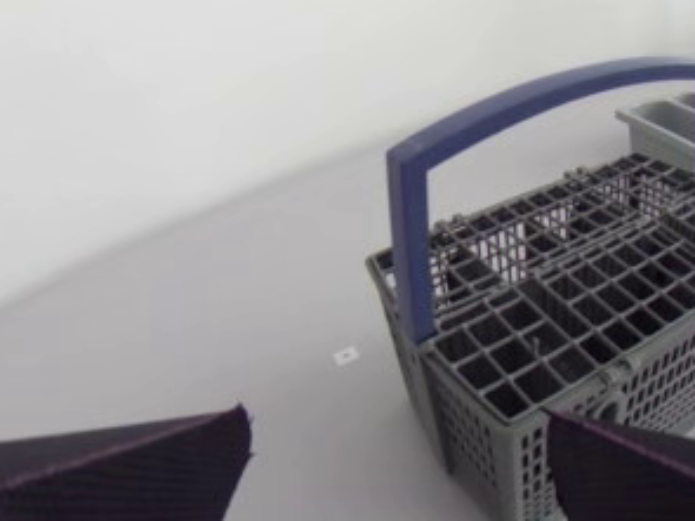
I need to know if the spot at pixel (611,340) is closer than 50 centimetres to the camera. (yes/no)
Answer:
Yes.
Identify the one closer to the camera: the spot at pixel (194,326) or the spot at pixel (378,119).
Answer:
The spot at pixel (194,326).
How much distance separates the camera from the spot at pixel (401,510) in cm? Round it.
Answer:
29 centimetres.
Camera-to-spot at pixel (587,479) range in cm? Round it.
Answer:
8 centimetres.
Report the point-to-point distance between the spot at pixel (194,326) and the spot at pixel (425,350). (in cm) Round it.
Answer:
33 centimetres.
